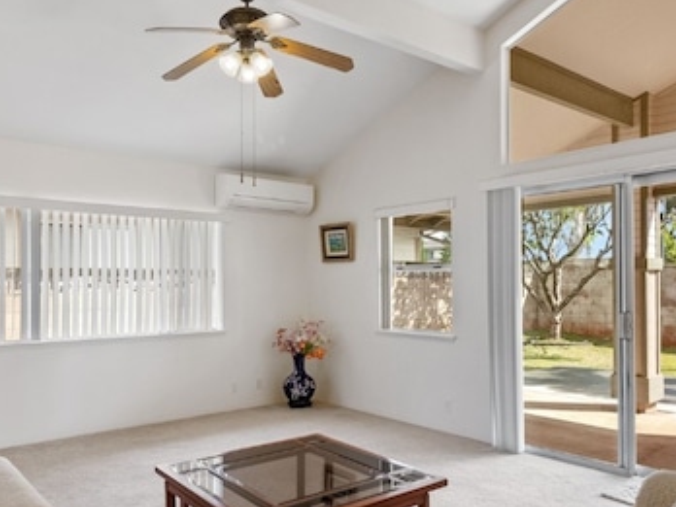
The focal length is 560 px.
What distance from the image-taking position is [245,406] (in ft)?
18.6

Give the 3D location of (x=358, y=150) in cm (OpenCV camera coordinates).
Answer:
(19, -104, 573)

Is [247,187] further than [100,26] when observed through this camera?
Yes

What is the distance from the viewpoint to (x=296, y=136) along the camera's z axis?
17.9 ft

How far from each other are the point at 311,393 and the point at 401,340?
120 centimetres

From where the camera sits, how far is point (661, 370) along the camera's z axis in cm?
412

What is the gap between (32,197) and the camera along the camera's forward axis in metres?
4.46

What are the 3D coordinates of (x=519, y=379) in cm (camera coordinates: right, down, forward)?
(139, 98, 429)

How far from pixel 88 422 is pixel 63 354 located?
0.63m

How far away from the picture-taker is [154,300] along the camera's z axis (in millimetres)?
5201

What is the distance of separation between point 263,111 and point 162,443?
9.67 ft

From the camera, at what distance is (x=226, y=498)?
223 centimetres

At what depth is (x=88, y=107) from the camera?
4289 mm

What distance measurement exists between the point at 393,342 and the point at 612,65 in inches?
113

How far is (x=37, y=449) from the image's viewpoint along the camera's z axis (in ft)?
13.6

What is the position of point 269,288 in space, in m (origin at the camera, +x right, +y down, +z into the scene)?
(-0.76, 0.39, 5.99)

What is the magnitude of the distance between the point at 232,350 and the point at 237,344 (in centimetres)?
9

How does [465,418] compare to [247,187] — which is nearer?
[465,418]

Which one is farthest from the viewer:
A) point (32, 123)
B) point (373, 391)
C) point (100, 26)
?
point (373, 391)

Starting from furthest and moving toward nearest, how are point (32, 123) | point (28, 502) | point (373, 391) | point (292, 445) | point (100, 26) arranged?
1. point (373, 391)
2. point (32, 123)
3. point (100, 26)
4. point (292, 445)
5. point (28, 502)

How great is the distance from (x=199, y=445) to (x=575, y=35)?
419 centimetres

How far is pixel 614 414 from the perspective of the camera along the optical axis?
399 centimetres

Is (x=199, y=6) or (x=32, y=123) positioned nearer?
(x=199, y=6)
